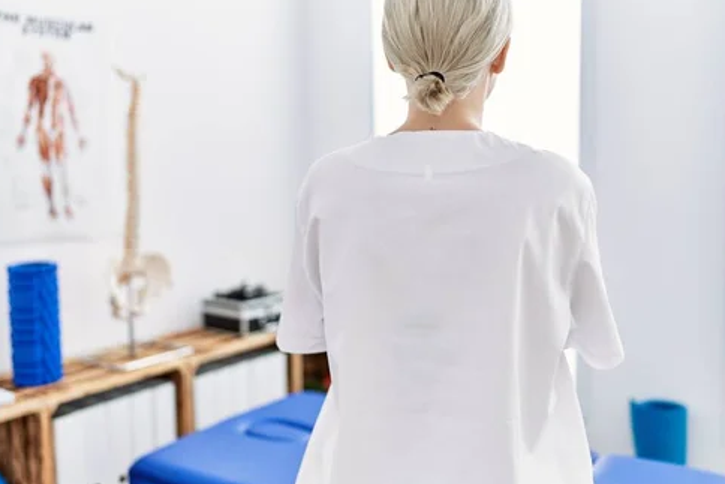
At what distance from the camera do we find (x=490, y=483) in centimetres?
109

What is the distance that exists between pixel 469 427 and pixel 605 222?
193cm

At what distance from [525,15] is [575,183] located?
2.15 m

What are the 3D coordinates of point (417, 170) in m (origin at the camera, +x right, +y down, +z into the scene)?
(0.07, -0.09, 1.07)

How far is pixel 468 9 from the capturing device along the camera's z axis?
3.39 feet

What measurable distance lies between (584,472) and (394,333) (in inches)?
13.5

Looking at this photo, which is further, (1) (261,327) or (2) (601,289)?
(1) (261,327)

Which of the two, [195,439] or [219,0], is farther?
[219,0]

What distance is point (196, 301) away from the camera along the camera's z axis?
310 centimetres

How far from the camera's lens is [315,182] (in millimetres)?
1136

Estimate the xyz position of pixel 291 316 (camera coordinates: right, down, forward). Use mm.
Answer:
(-109, 115, 1255)

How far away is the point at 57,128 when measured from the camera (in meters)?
2.54

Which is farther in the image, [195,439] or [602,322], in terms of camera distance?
[195,439]

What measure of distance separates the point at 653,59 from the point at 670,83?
98mm

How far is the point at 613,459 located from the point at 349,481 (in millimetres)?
1116

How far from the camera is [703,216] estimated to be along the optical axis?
2692mm

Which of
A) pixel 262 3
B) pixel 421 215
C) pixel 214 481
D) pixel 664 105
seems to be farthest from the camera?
pixel 262 3

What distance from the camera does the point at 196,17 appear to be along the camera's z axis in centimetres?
300

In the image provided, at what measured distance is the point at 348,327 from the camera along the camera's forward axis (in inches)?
44.6

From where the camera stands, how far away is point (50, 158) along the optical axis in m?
2.53

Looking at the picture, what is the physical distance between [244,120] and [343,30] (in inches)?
22.4

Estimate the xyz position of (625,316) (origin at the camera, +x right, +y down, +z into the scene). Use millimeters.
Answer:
(901, 256, 2846)

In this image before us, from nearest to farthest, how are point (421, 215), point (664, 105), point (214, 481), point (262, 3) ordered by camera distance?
point (421, 215) → point (214, 481) → point (664, 105) → point (262, 3)
